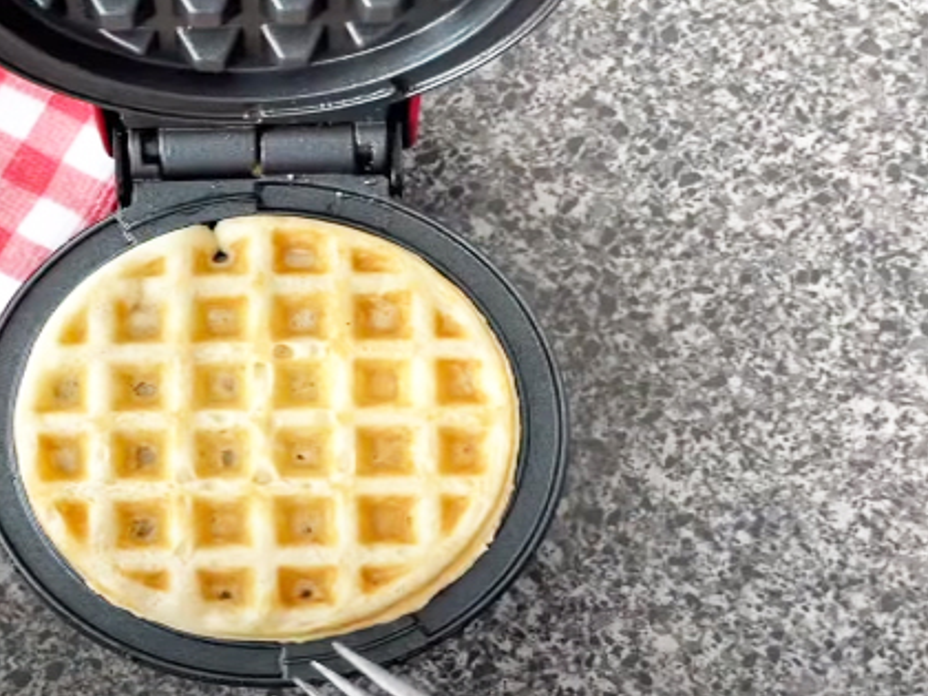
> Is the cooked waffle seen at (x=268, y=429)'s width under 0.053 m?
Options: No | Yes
No
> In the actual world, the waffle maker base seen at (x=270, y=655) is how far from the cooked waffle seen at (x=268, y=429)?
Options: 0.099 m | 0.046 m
0.046 m
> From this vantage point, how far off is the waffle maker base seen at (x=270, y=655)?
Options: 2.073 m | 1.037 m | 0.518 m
0.518 m
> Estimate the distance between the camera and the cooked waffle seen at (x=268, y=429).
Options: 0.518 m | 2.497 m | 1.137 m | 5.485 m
0.518 m
